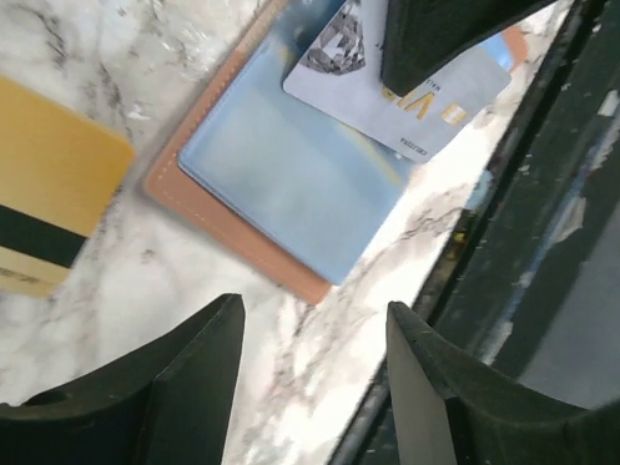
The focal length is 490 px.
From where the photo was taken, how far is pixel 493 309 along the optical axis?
31.7cm

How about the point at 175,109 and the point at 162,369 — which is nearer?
the point at 162,369

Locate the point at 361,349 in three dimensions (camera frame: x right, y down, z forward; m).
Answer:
(0.028, 0.064, 0.264)

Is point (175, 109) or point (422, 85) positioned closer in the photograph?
point (175, 109)

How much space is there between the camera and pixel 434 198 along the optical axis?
0.834 ft

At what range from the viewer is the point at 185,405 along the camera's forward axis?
9.2 cm

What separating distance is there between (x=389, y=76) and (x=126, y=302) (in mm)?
130

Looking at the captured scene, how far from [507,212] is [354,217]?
127 millimetres

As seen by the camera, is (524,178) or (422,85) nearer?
(422,85)

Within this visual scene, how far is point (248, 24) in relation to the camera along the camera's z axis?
0.176 meters

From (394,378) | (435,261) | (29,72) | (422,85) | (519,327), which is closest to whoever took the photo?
(394,378)

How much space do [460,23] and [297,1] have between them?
0.193 ft

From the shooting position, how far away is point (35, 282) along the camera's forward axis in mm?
166

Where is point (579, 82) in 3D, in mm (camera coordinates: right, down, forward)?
(160, -89, 286)

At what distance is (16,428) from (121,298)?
148 millimetres

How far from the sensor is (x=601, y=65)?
290 mm

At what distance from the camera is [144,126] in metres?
0.170

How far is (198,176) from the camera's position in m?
0.177

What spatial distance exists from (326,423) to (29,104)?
0.691 feet

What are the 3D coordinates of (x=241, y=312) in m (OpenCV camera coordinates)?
(-0.021, 0.024, 0.149)

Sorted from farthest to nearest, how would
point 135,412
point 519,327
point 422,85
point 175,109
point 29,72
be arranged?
point 519,327 > point 422,85 > point 175,109 > point 29,72 > point 135,412

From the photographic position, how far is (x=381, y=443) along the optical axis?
30.6 cm

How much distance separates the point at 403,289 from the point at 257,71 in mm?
143
